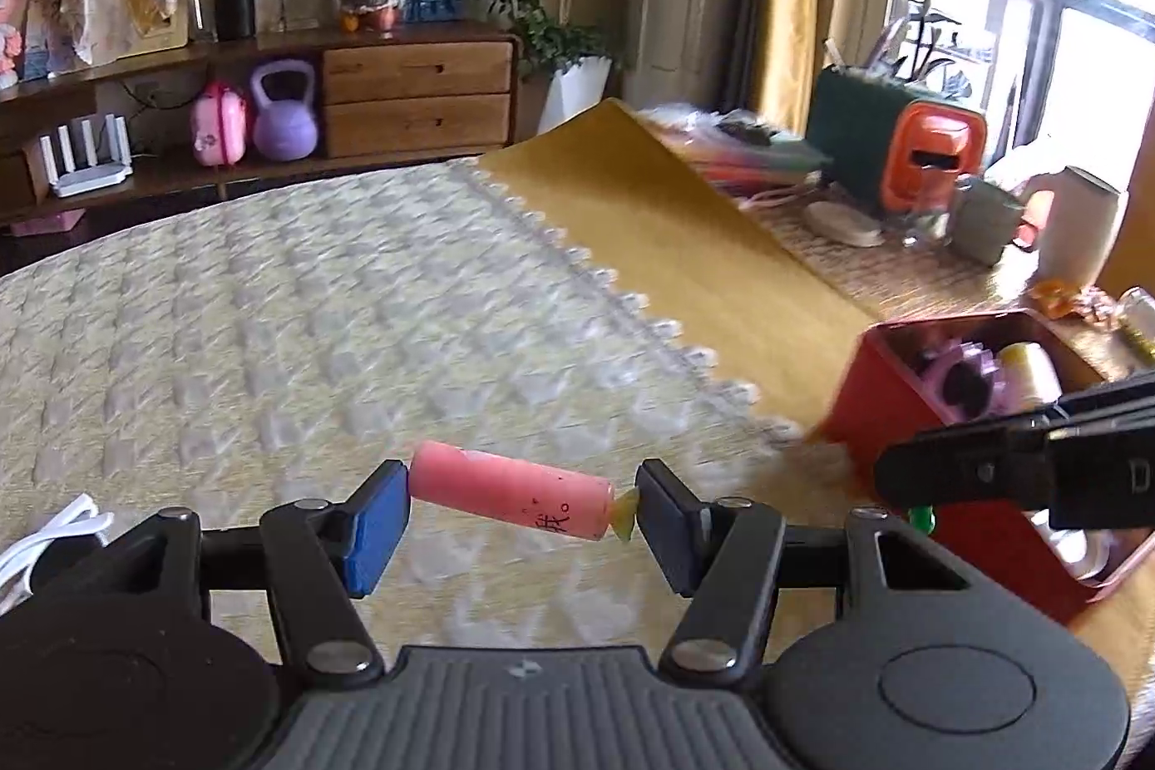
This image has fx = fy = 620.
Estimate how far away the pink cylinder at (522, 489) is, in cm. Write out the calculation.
Physical size ≈ 1.6 cm
Endpoints: (515, 524), (528, 462)
Size in the image = √((528 - 515)² + (524 - 462)²) = 63 px
Distance from the camera = focal length × physical size / size in the image = 620 × 1.6 / 63 = 15.7 cm
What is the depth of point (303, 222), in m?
0.476
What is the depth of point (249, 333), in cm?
34.9
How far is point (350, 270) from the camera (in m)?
0.415
